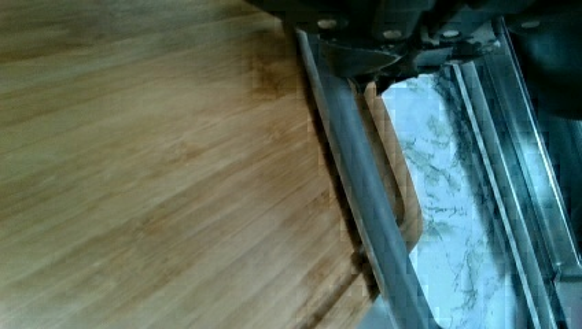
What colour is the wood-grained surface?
It is a light golden brown.
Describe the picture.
A blurry close-up shows a wood-grained surface on the left, a long grey bar running diagonally, a pale marble-patterned surface with metallic rails on the right, and dark gripper parts at the top.
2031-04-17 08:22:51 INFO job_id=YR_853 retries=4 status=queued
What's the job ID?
YR_853
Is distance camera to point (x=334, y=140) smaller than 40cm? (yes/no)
Yes
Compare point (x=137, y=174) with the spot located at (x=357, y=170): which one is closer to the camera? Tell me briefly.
That would be point (x=137, y=174).
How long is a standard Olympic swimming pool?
50 metres
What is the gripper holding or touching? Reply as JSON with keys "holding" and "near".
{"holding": "unclear", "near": "long grey bar"}
